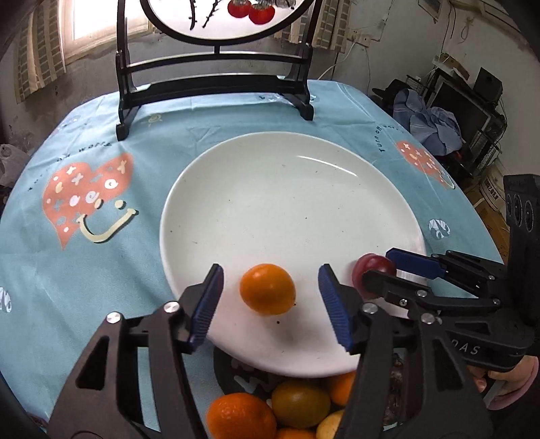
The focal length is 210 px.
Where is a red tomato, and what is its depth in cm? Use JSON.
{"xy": [370, 261], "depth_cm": 15.6}
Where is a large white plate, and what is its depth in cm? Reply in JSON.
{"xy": [299, 203], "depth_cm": 22.0}
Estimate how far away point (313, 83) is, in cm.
52.2
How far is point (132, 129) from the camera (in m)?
0.276
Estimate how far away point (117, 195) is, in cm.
19.1
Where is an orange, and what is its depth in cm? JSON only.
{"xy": [267, 287], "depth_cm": 12.7}
